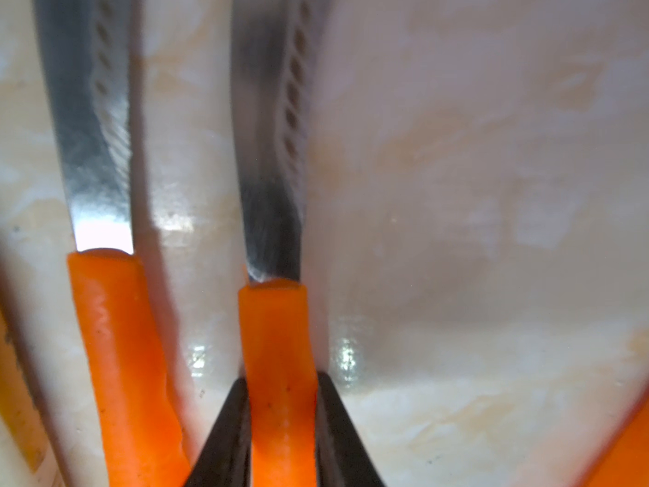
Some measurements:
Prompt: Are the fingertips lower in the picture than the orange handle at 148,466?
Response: no

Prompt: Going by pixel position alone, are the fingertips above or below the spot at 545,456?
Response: above

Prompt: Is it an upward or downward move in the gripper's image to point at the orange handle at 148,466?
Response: down

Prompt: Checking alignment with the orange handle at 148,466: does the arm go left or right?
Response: left

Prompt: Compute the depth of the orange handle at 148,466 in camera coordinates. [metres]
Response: 0.090

